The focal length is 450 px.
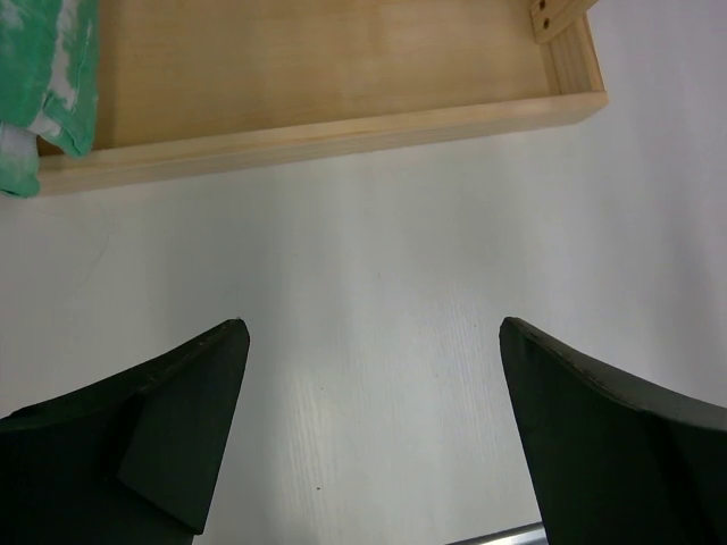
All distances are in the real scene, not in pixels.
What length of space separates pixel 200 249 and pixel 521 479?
0.40 meters

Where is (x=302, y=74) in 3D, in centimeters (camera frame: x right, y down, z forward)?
(-6.7, -20.1, 44.7)

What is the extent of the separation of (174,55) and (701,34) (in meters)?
0.64

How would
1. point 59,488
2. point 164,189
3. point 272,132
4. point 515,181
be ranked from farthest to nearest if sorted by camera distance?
point 515,181 > point 164,189 > point 272,132 > point 59,488

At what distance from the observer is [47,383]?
14.92 inches

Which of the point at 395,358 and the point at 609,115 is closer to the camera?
the point at 395,358

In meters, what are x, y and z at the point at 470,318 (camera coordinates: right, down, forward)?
(0.106, 0.047, 0.465)

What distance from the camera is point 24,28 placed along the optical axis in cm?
24.4

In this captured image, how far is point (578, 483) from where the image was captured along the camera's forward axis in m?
0.09

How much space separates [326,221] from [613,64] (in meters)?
0.41

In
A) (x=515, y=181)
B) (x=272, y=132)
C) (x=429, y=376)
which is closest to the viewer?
(x=272, y=132)

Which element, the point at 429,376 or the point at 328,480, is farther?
the point at 429,376

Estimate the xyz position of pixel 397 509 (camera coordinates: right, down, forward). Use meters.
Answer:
(0.027, 0.230, 0.429)

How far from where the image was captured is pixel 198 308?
41.0cm

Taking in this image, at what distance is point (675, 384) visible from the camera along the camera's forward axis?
0.51 meters

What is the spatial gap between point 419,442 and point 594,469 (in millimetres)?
377

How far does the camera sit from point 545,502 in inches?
4.40

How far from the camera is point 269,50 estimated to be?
443 millimetres

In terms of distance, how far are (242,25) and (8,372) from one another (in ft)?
1.26

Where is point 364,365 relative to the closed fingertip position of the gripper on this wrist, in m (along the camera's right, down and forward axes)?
(-0.006, 0.071, 0.287)

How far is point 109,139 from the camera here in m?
0.40

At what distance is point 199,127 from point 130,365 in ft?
0.75

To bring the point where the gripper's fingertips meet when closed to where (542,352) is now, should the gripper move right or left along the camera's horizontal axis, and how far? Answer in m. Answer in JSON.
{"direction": "right", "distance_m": 0.043}

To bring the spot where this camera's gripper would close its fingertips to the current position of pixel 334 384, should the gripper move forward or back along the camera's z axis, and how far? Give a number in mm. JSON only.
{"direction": "forward", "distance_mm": 279}

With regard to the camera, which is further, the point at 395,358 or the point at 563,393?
the point at 395,358

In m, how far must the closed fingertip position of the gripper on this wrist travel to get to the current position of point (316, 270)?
0.29

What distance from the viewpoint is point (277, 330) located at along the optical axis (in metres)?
0.42
